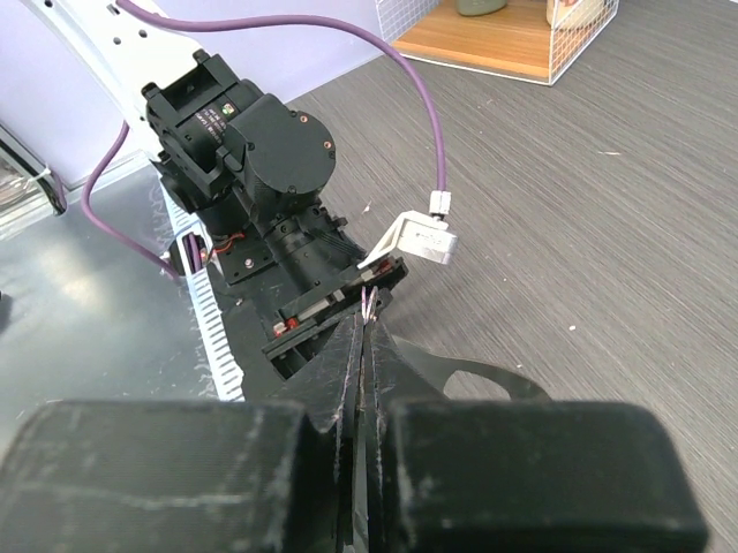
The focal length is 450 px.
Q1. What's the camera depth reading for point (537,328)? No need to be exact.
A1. The z-distance from the camera to point (537,328) is 0.42 metres.

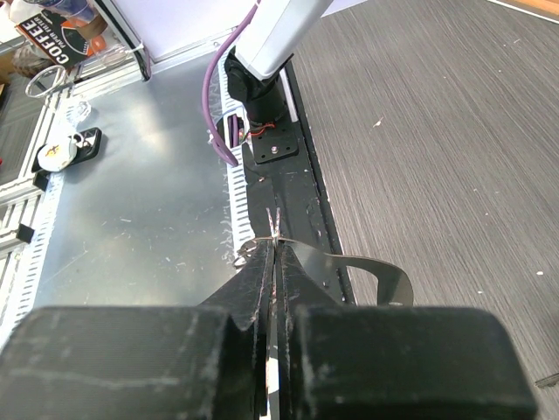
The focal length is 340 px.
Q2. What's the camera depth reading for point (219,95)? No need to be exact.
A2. The z-distance from the camera to point (219,95) is 0.65 metres.

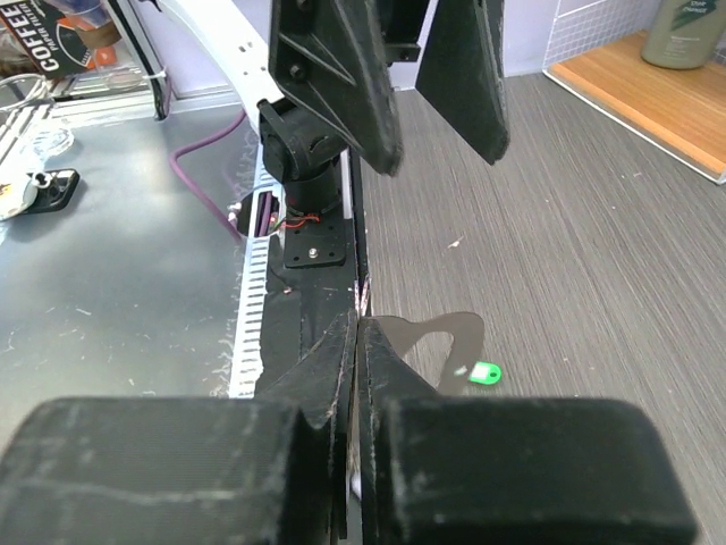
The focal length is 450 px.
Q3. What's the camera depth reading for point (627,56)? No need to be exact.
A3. The z-distance from the camera to point (627,56) is 0.66 metres.

